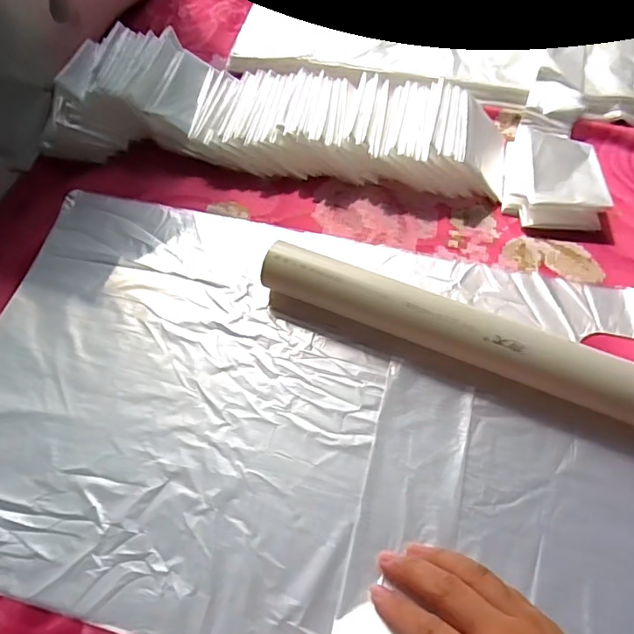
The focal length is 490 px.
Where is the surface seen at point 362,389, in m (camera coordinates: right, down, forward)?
(0.033, 0.053, 0.359)

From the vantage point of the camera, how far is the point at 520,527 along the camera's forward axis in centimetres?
31.2

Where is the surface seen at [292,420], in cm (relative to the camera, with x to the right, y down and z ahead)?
(-1.8, 7.4, 35.0)

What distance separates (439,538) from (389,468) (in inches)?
2.03

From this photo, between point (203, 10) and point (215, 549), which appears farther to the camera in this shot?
point (203, 10)

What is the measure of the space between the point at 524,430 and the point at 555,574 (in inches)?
3.48

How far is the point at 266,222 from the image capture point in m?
0.437

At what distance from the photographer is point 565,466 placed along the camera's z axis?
1.069 feet

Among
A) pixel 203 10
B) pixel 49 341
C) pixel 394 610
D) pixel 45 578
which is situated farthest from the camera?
pixel 203 10

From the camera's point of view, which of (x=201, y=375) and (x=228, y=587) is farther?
(x=201, y=375)

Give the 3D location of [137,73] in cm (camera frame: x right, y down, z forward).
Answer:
(-16.2, -22.0, 44.6)

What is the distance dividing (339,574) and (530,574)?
0.116 m

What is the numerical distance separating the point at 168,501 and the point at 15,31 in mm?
428

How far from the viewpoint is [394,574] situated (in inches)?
11.31

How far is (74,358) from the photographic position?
1.250 feet

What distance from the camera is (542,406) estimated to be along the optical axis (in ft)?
1.137

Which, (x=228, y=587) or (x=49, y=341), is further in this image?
(x=49, y=341)

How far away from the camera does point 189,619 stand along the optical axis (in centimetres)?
29.1

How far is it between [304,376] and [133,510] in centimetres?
14.5

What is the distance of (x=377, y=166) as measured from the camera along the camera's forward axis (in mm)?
426

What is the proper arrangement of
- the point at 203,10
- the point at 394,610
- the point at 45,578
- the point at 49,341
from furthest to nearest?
the point at 203,10
the point at 49,341
the point at 45,578
the point at 394,610

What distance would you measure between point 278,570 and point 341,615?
45 mm

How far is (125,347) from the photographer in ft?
1.253
